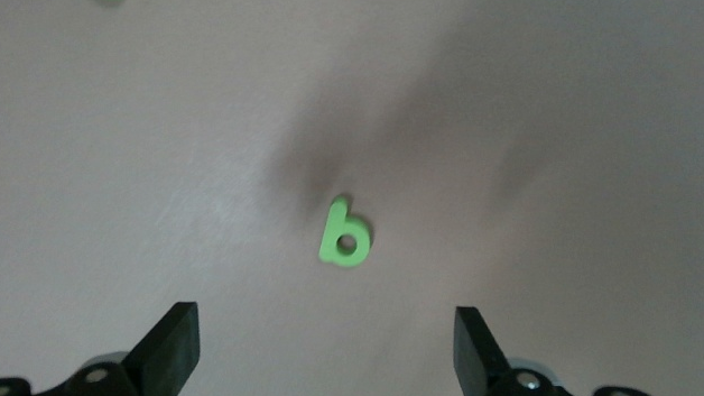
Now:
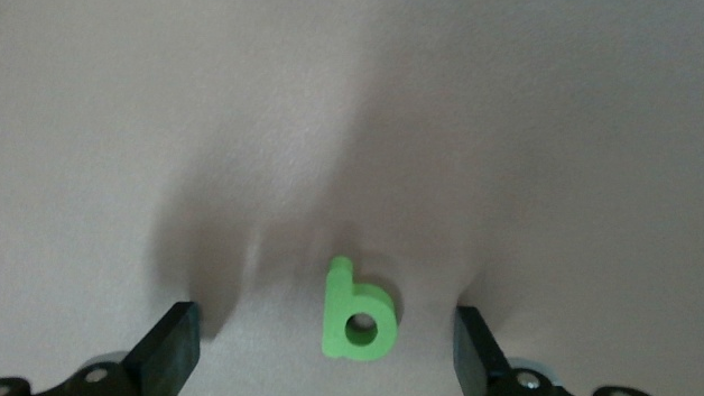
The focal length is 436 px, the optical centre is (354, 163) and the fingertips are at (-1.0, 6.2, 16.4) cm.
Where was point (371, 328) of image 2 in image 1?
[353, 246]
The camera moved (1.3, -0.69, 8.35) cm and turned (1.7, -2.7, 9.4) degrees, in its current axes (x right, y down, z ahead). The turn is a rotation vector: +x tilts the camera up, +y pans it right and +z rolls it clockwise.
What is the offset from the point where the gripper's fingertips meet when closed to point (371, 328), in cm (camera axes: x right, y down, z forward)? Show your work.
In image 1: (353, 246)
Lens distortion: small
Corrected for the turn = (353, 246) rotated by (-1.7, 2.7, -9.4) degrees = (388, 257)
Shift in y = 257 - 328 = -71 px
Pixels from centre = 257 - 163 = 94 px
Depth = (focal length * move down - pixels from centre * move ahead) / shift = (436 * (-0.69) - 94 * 8.35) / (-71) = (-300.84 - 784.9) / (-71) = -1085.74 / (-71) = 15.3 cm
Right of the camera = (x - centre x) * depth / focal length = (371 - 354) * 15.3 / 436 = 0.6 cm
Down from the camera = (y - centre y) * depth / focal length = (328 - 163) * 15.3 / 436 = 5.8 cm
Offset = (right, down, depth) - fingertips = (0.6, 5.8, 15.3) - (-1.0, 6.2, 16.4) = (1.6, -0.4, -1.1) cm
Would closing now pinch that exact spot? yes
